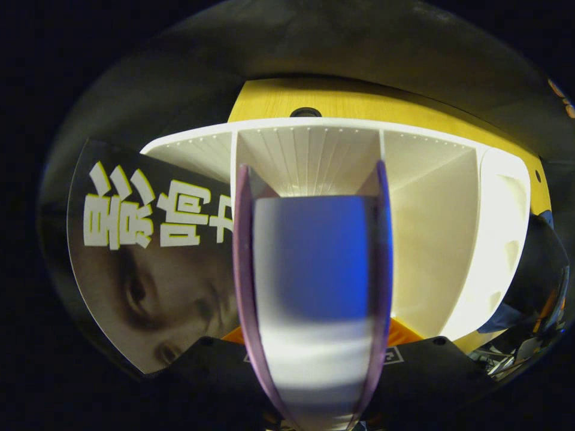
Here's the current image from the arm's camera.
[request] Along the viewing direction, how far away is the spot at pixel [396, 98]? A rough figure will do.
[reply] It's roughly 0.30 metres from the lens.
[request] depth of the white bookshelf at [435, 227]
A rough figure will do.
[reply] Roughly 0.15 metres from the viewpoint.
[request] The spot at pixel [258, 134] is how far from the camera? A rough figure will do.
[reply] The spot at pixel [258, 134] sits about 0.10 metres away.
